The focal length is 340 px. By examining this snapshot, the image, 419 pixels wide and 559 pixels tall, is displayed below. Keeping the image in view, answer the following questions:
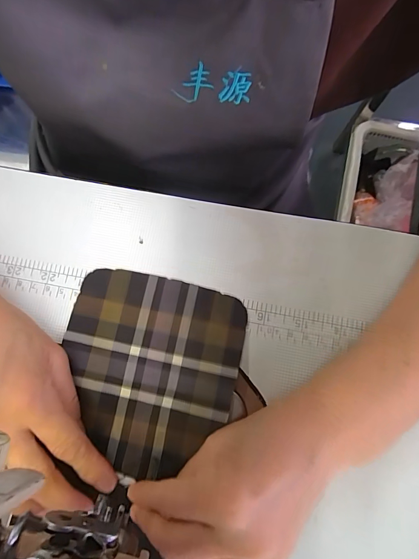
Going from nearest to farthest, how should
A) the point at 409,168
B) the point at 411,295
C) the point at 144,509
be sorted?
the point at 144,509 → the point at 411,295 → the point at 409,168

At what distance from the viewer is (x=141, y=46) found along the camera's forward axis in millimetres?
190

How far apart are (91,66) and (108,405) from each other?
0.676 ft

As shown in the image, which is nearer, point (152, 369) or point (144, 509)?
point (144, 509)

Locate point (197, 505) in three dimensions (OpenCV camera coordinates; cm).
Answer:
(-0.6, 10.4, 15.3)

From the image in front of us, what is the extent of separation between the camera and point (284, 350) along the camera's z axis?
0.23m

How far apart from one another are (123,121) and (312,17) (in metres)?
0.12

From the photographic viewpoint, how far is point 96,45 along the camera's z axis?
0.19 metres

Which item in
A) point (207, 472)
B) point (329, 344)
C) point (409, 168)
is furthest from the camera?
point (409, 168)

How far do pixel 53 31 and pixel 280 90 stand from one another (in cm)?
12.9

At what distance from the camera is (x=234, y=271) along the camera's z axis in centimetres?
23.9

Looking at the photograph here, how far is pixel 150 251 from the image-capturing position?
0.788 feet

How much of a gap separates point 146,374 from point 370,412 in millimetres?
131

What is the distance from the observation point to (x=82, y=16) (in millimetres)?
182

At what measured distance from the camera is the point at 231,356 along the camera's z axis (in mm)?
223

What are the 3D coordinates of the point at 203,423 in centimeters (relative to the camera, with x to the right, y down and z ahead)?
(-0.5, 8.9, 20.6)

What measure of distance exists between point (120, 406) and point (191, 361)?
5.4cm

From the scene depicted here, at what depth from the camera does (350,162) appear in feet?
2.96

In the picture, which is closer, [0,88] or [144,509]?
[144,509]

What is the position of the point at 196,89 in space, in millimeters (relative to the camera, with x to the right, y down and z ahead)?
(-9, -106, 198)

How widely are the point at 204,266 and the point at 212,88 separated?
107 millimetres

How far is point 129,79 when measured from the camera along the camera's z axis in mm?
202

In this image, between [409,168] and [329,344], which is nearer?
[329,344]
